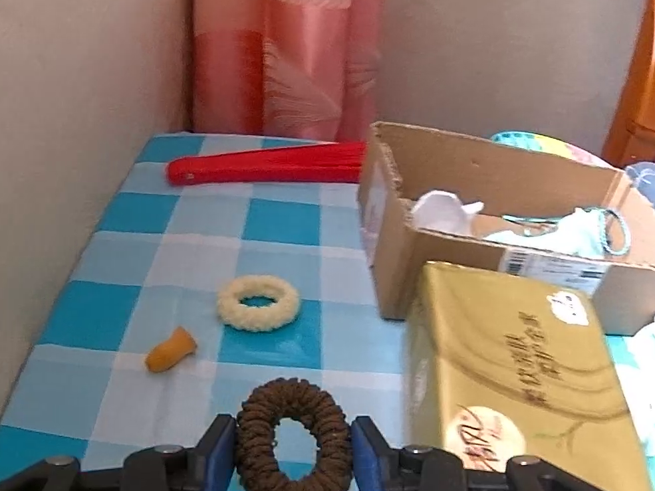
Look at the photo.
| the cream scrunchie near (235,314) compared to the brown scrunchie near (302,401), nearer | the brown scrunchie |
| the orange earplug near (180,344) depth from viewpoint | 9.9 in |
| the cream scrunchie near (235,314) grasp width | 1.8 in |
